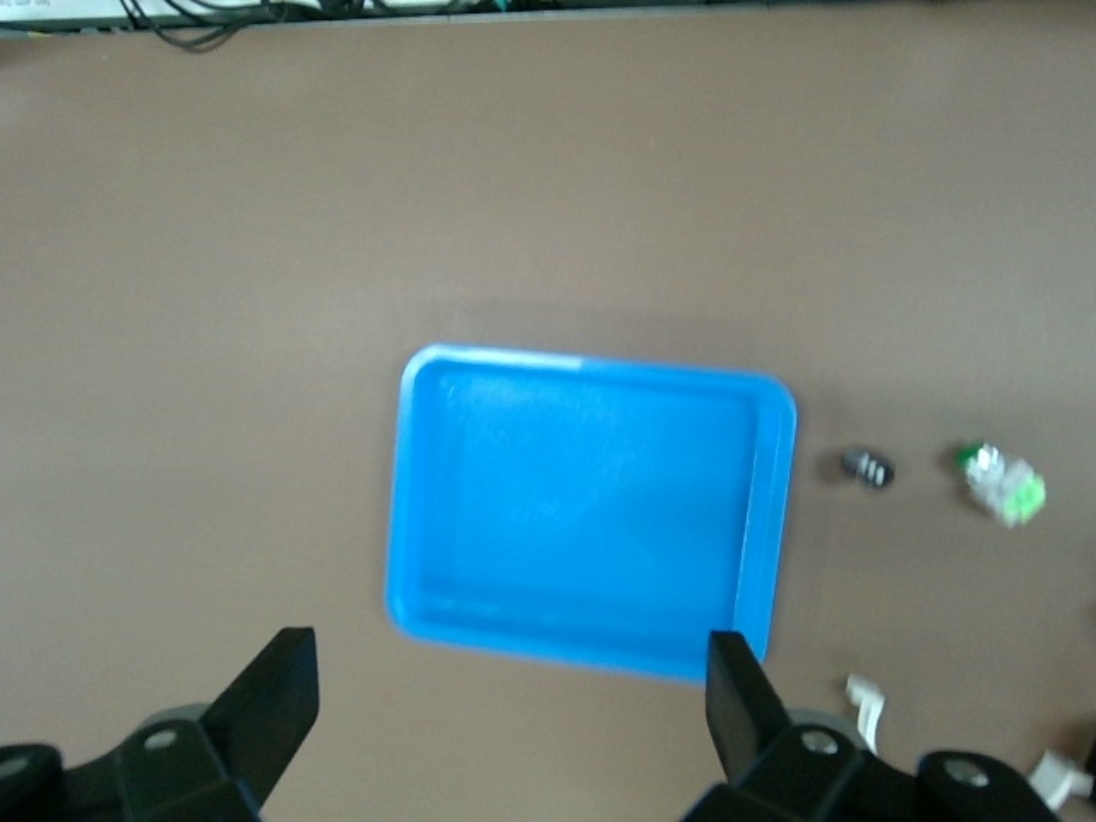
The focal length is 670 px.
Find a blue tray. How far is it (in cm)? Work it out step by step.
Pixel: (588, 506)
Opposite edges: (394, 494), (779, 533)
Span in pixels = √((779 − 394)² + (533 − 494)²) = 387 px
Real span ≈ 33.0 cm
Depth = focal length × real span / span in pixels = 670 × 33.0 / 387 = 57.1 cm
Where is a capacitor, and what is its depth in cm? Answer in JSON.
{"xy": [874, 470], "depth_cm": 51.7}
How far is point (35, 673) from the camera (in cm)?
68.1
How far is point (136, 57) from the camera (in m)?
0.618
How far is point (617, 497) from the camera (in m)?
0.589
